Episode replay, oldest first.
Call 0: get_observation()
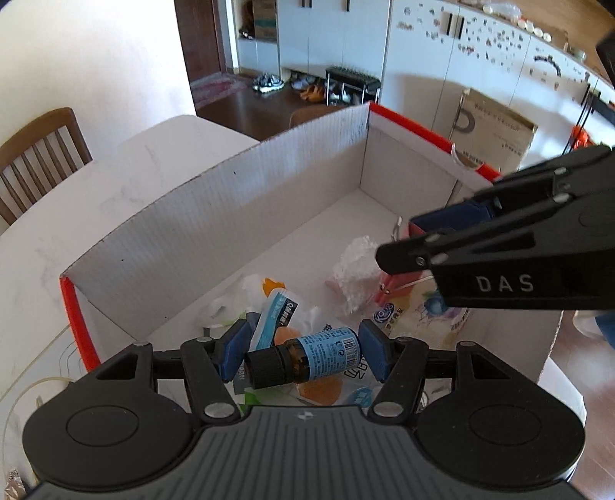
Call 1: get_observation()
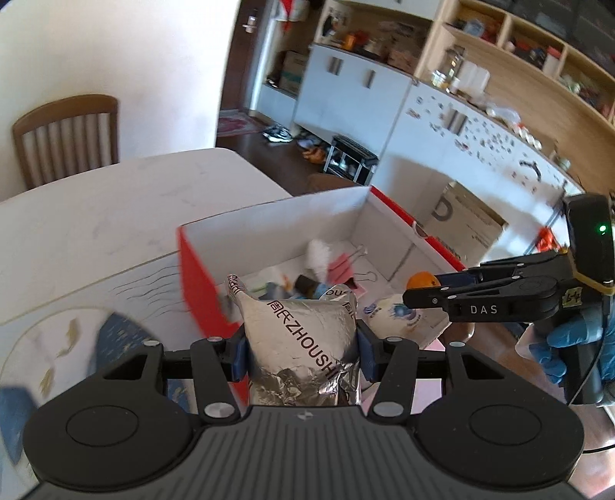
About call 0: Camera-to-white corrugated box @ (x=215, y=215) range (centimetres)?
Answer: About 20.6 centimetres
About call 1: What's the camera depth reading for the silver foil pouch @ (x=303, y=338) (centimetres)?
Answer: About 11.1 centimetres
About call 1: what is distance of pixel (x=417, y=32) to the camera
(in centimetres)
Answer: About 156.1 centimetres
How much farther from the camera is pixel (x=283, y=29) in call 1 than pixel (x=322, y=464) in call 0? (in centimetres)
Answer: 207.5 centimetres
